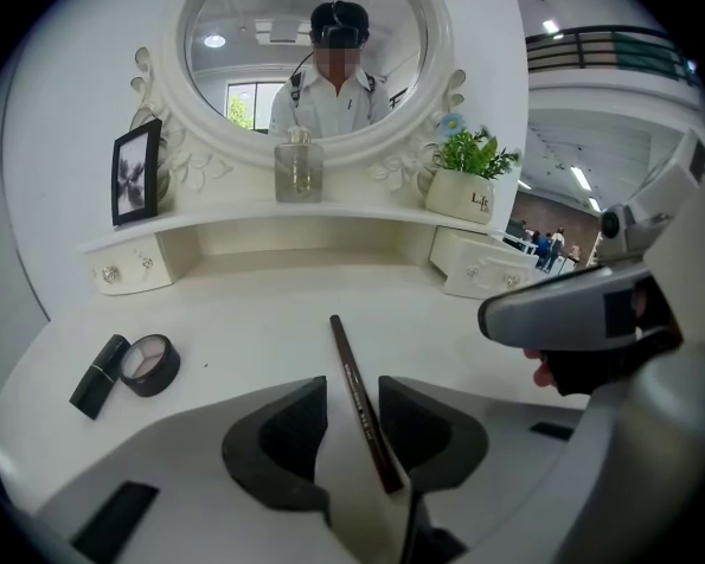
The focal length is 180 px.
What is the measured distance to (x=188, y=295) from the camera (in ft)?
0.584

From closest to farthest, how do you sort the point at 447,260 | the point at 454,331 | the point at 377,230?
the point at 454,331, the point at 447,260, the point at 377,230

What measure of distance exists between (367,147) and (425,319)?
284mm

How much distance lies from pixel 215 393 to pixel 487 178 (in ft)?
1.543

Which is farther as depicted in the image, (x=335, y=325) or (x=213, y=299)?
(x=213, y=299)

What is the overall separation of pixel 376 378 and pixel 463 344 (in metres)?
0.100

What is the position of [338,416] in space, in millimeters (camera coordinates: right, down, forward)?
(-9, 84, 95)

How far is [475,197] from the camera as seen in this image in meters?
0.248

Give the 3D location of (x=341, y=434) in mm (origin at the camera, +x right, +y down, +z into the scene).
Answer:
(-6, 91, 86)

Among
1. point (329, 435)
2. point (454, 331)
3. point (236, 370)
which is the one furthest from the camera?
point (454, 331)

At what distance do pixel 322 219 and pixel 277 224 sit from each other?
0.265 feet

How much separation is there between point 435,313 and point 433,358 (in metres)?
0.068

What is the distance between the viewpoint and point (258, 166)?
23.8 cm

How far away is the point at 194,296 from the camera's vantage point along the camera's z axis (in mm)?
178

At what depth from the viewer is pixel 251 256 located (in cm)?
28.2

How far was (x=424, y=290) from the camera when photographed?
0.770 ft

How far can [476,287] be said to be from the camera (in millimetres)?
216

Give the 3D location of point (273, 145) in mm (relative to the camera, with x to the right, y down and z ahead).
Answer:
(-120, -211, 223)

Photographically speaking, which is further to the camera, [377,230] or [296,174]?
[377,230]

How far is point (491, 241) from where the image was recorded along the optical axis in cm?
29.0

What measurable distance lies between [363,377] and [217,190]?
0.346 metres

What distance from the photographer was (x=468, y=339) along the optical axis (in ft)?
0.529
